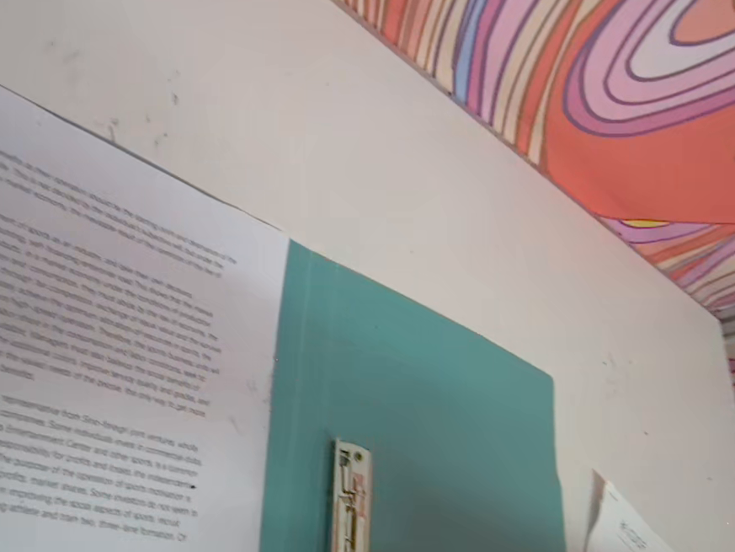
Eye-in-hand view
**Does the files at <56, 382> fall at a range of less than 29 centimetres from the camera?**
yes

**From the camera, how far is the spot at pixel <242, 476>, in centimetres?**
27.0 centimetres

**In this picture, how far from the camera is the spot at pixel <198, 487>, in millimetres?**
250 millimetres

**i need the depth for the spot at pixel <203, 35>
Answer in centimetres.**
35.3 centimetres

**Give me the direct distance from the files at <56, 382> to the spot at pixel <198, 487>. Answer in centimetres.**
8.0 centimetres

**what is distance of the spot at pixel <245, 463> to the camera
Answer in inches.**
10.8 inches

